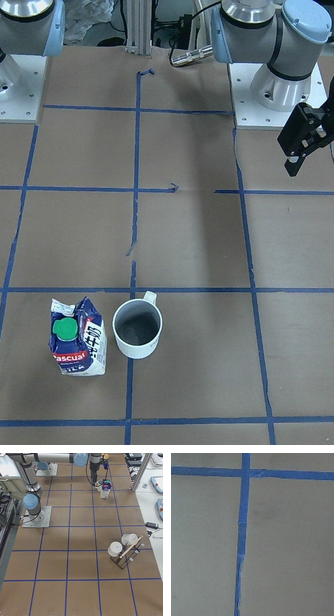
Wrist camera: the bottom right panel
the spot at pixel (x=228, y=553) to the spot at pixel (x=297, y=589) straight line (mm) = 102
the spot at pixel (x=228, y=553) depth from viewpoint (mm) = 468
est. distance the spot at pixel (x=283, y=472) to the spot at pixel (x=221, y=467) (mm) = 75
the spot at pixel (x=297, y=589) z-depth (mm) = 484
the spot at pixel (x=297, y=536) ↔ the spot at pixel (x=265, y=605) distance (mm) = 101
